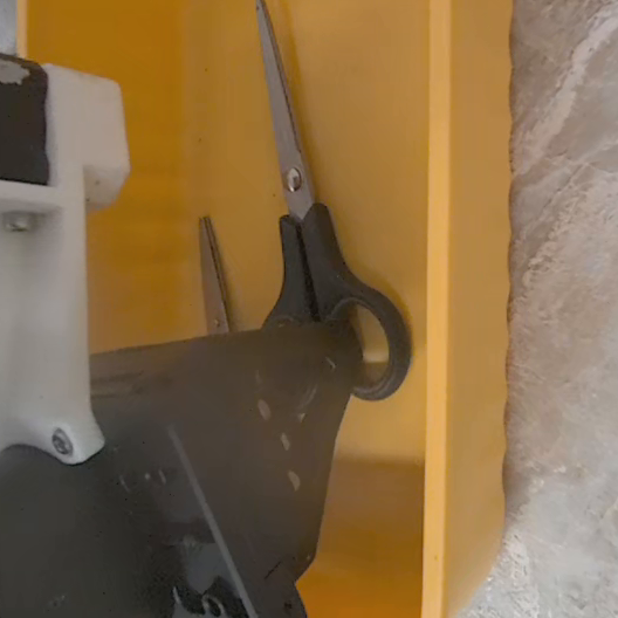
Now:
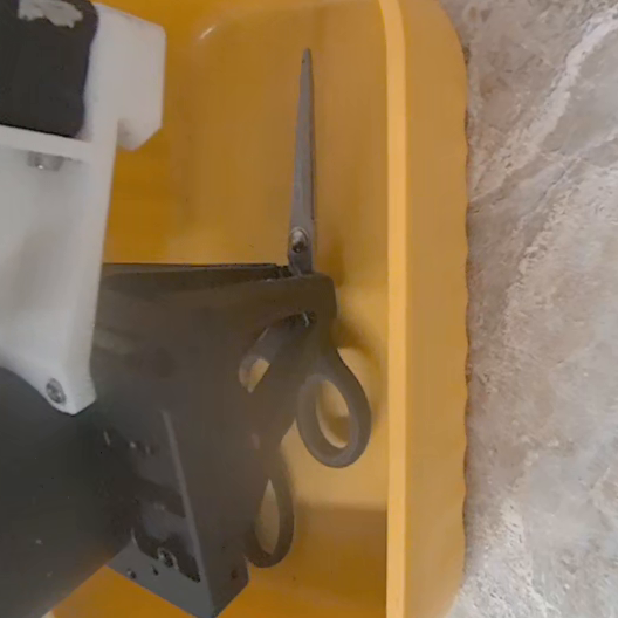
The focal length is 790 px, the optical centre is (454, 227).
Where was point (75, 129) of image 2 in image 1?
moved
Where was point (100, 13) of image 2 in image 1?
moved
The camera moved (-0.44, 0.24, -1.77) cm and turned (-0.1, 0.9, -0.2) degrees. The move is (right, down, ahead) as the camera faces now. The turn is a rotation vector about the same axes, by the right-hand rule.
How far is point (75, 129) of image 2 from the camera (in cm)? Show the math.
Match in image 1: it moved, so can't triangulate
Depth by eye: about 20.6 cm
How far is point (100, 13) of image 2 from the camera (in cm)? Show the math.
Match in image 1: it moved, so can't triangulate
Depth by eye: about 21.1 cm
